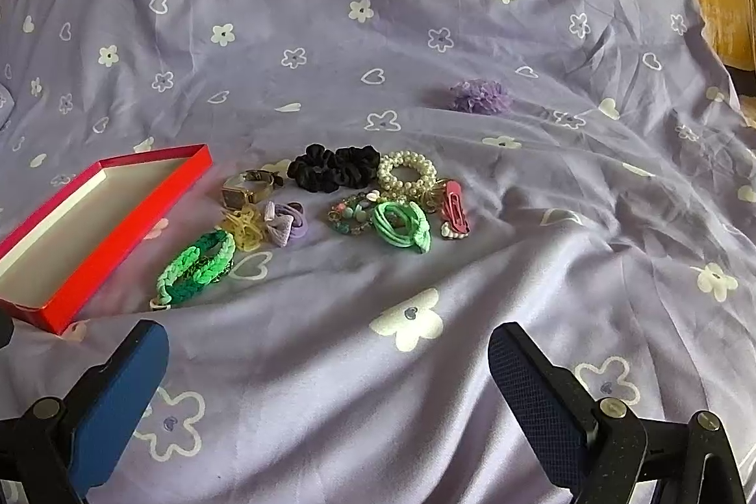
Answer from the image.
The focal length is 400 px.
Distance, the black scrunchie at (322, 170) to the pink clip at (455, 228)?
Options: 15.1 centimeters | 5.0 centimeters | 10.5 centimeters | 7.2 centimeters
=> 15.1 centimeters
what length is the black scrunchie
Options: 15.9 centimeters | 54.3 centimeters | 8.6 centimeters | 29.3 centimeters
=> 8.6 centimeters
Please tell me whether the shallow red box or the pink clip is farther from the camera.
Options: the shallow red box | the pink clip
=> the shallow red box
